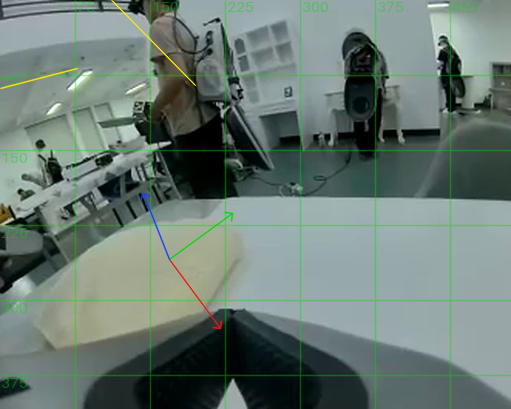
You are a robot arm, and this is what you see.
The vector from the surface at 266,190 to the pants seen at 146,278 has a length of 7 ft.
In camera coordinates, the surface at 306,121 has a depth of 11 ft.
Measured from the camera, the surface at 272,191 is 8 ft away.
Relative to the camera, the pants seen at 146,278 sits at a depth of 1 ft.
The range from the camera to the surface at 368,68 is 6 ft.
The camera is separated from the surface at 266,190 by 8 ft.
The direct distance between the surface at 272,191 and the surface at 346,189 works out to 2 ft.
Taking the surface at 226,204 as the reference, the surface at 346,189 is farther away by 5 ft.
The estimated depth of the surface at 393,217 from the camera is 1 ft.
